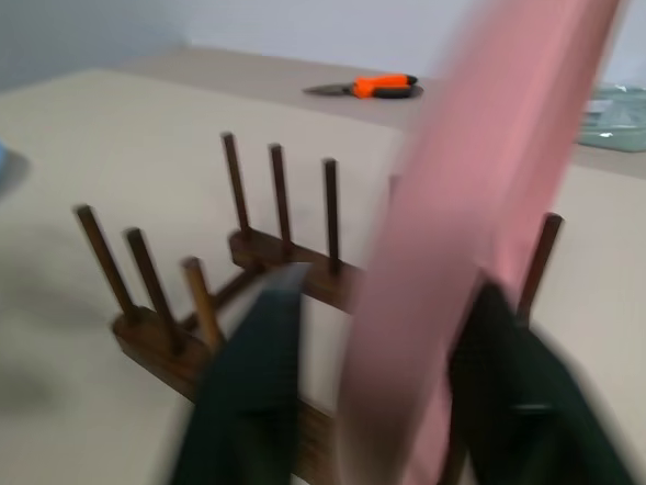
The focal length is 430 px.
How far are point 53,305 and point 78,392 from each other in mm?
80

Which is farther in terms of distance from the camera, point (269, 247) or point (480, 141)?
point (269, 247)

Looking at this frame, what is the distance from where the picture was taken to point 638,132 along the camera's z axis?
427mm

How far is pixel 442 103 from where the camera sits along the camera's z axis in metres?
0.069

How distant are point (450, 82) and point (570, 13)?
0.062ft

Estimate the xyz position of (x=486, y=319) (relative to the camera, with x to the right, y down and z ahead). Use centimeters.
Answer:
(2.7, 1.3, 7.2)

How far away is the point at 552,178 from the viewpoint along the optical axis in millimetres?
158

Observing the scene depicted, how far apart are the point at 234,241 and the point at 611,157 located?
357 mm

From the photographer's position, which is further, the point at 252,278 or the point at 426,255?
the point at 252,278

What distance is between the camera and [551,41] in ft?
0.204

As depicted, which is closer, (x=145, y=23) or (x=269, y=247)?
(x=269, y=247)

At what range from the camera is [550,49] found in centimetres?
6.2

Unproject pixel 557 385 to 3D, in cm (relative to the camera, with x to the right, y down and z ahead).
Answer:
(3.5, 2.1, 6.4)

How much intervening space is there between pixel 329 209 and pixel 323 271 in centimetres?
4.9

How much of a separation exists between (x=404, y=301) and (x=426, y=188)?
1.8cm

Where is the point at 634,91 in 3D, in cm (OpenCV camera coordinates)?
(33.1, -16.1, 45.6)

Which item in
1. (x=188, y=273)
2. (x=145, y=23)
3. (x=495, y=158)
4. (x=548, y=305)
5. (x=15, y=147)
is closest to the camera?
(x=495, y=158)

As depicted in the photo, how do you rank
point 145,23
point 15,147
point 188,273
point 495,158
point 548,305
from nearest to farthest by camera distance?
point 495,158
point 188,273
point 548,305
point 15,147
point 145,23

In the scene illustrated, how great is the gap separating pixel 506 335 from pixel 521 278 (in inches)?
4.26

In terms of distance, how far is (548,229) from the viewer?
17.1 cm

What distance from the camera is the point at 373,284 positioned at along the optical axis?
0.224 feet

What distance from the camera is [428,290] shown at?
0.064 metres

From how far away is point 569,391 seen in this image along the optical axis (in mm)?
64
